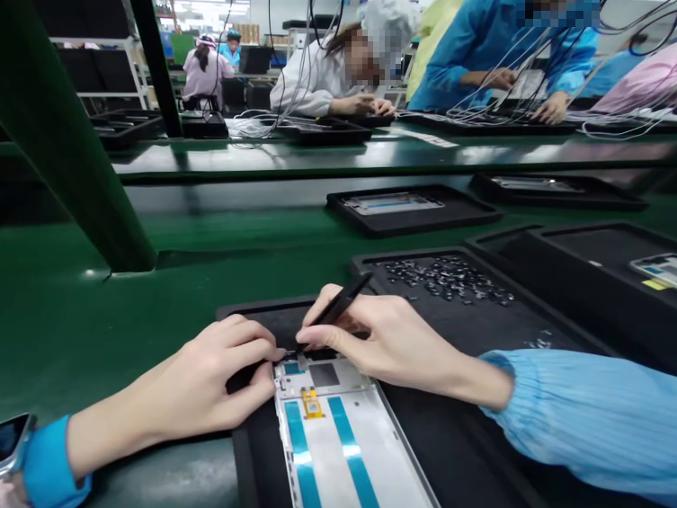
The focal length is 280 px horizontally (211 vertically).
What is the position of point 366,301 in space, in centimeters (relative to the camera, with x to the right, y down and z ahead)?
(1.6, 4.0, 18.2)

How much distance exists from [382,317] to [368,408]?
0.09 m

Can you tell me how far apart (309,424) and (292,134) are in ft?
2.89

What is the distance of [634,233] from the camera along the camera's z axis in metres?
0.42

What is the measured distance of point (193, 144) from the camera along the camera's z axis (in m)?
0.73

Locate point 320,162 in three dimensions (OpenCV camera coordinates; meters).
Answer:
(-0.084, -0.496, 1.213)

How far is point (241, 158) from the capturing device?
31.11 inches

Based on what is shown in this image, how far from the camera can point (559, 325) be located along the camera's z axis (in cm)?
31.6

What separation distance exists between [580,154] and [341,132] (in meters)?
1.10

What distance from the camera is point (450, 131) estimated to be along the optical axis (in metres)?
1.19

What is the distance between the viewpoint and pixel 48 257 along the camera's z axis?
273 millimetres

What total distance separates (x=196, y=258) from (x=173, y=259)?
2.8 centimetres

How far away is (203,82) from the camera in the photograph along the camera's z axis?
2.70 m

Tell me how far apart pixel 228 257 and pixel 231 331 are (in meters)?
0.17

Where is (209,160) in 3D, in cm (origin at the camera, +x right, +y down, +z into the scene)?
(-37.8, -36.8, 79.5)

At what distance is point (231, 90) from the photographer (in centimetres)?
260.7

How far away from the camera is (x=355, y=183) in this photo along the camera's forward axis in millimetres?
1316
